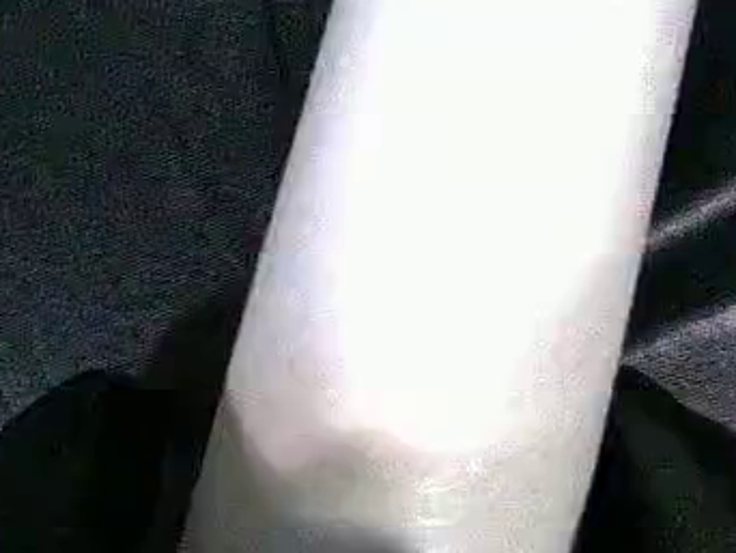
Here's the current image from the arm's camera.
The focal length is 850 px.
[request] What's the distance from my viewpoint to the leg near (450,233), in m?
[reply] ~0.082 m.
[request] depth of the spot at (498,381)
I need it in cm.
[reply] ~8.1 cm.
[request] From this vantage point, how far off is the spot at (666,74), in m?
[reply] ~0.090 m.
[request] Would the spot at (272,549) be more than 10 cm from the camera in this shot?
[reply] Nope.
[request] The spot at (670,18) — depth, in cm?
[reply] ~9.0 cm.
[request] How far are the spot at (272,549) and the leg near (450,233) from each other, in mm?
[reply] ~35 mm.
